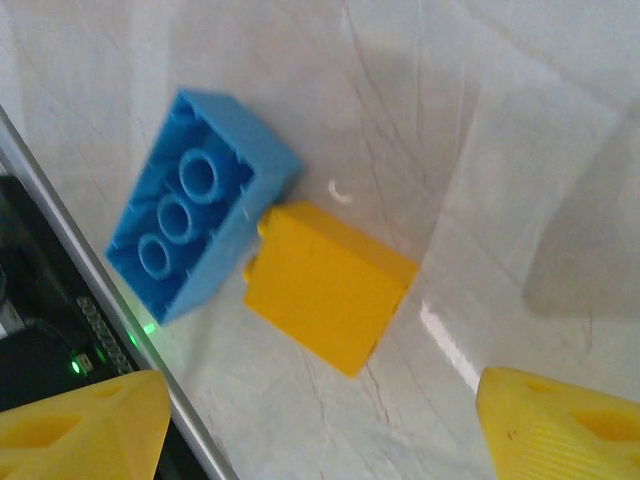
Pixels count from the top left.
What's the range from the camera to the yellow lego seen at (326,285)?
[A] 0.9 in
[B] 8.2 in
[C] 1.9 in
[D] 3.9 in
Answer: [D] 3.9 in
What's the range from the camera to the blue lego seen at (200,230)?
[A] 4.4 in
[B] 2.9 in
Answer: [A] 4.4 in
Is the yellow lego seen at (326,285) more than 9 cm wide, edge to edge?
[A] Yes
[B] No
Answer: [B] No
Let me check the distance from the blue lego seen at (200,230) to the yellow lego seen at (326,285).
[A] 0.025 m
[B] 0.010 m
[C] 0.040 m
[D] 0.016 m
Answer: [C] 0.040 m
